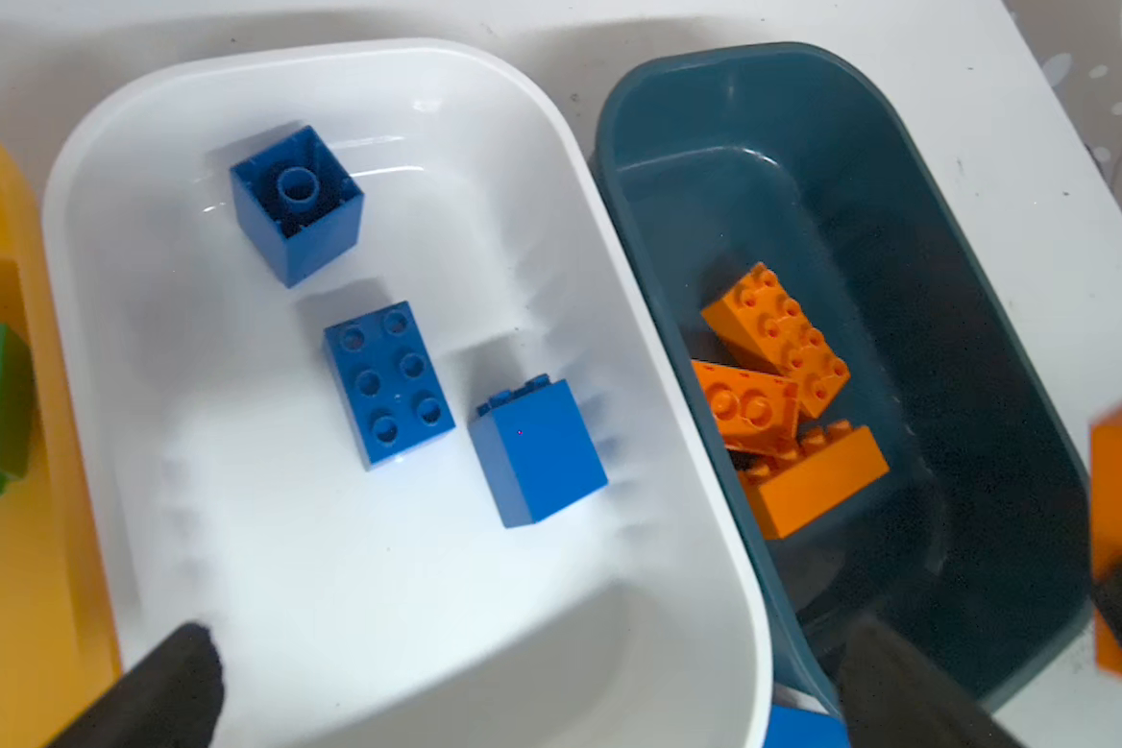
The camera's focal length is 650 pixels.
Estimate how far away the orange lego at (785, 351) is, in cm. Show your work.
Physical size ≈ 6.4 cm
Opposite edges: (731, 288), (829, 403)
Size in pixels = √((829 - 731)² + (403 - 288)²) = 151 px
Depth = focal length × physical size / size in pixels = 650 × 6.4 / 151 = 27.5 cm
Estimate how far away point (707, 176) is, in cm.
33.1
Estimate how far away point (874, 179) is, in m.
0.311
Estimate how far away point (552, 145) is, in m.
0.238
